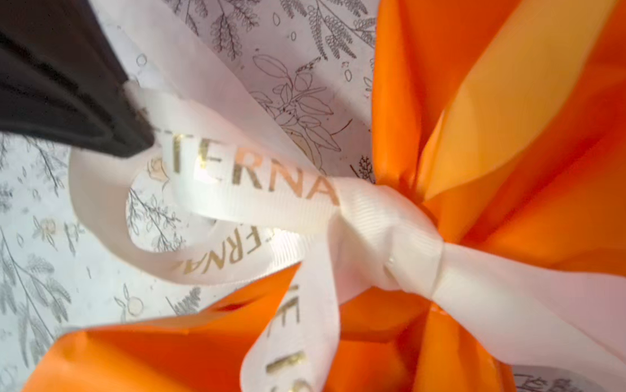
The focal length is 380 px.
- spatial distance the surface at [329, 1] to the surface at [140, 362]: 17 cm.
- depth to the surface at [307, 220]: 9 cm.
- the surface at [240, 197] ↔ the surface at [26, 26] distance: 5 cm.
- the surface at [240, 197] z distance from camera: 9 cm.
